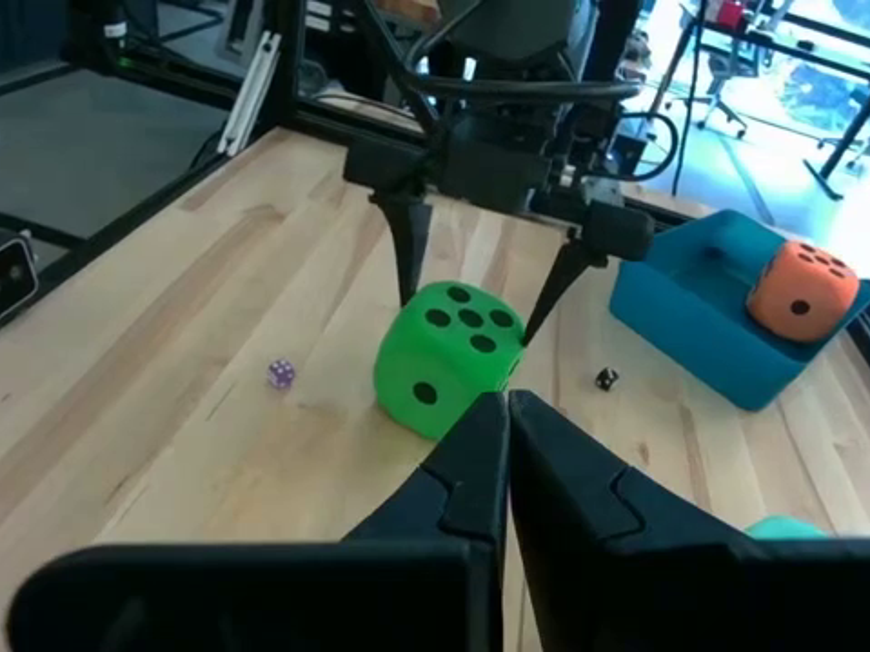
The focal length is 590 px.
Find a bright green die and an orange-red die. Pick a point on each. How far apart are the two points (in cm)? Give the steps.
Bright green die: pixel (451, 345), depth ≈ 35.4 cm
Orange-red die: pixel (801, 298), depth ≈ 59.6 cm
Offset across the image ≈ 35.4 cm
Depth offset = 59.6 − 35.4 = 24.2 cm
Total distance = √(offset across the image² + depth offset²) = √(35.4² + 24.2²) = 42.9 cm
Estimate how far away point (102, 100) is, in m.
2.595
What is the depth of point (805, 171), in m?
4.233
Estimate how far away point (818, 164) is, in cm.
419.1
